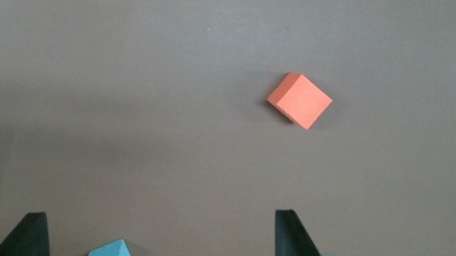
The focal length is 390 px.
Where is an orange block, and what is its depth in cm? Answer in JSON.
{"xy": [297, 98], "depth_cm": 56.8}
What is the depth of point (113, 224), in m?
0.631
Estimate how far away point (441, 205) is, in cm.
64.7
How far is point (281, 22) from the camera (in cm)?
62.2
